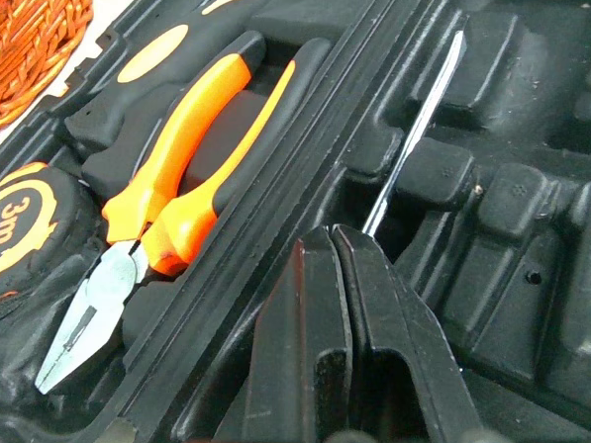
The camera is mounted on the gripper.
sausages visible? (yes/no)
no

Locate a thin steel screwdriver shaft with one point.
column 413, row 135

